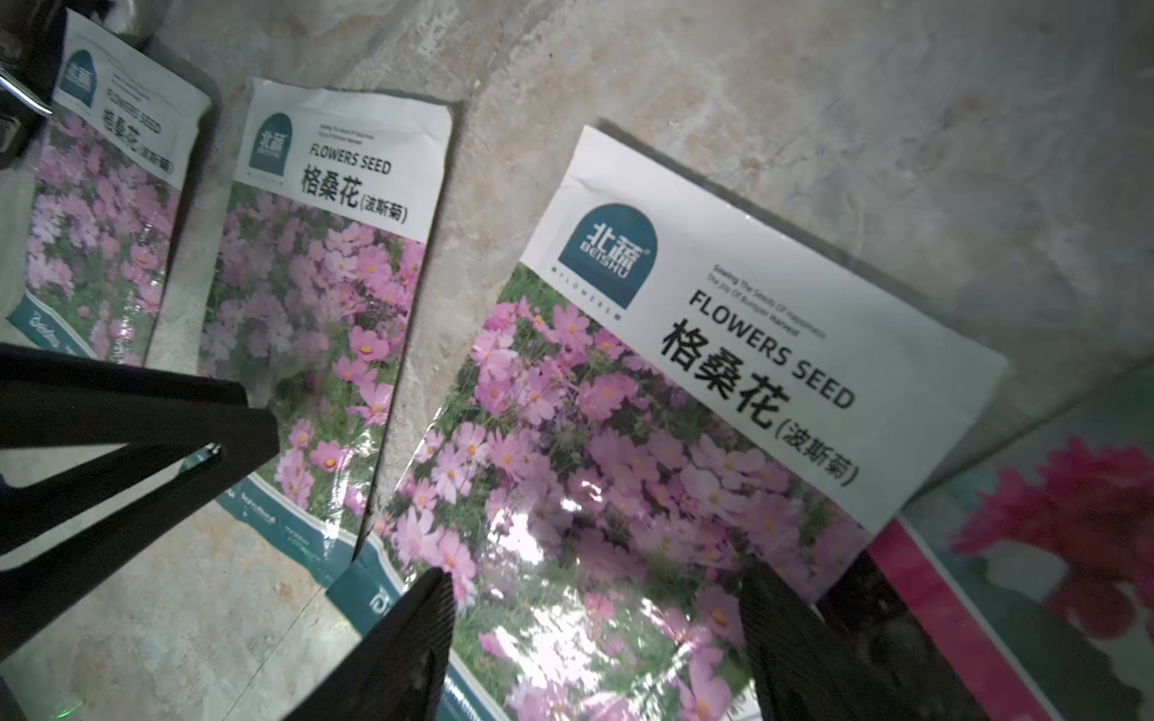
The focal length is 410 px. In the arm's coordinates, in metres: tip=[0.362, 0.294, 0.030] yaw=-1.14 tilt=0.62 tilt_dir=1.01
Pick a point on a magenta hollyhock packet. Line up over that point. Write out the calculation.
Magenta hollyhock packet: pixel (342, 156)
Spot straight below the gripper: (609, 556)
Error right in the image ≈ -0.105 m
Error up in the image ≈ 0.122 m
Image right, in the arm's axes = (cos(yaw), sin(yaw)) = (cos(-1.14), sin(-1.14)) = (0.418, -0.909)
Image up, in the arm's axes = (-sin(yaw), cos(yaw)) = (0.909, 0.418)
Move = error right × image right + error up × image up = -0.105 × (0.418, -0.909) + 0.122 × (0.909, 0.418) = (0.067, 0.146) m
New position = tip + move = (0.362, 0.294) + (0.067, 0.146) = (0.429, 0.440) m
Length of the move = √(0.067² + 0.146²) = 0.161 m
Already lined up (within 0.02 m)? 0.161 ≥ 0.02, so no
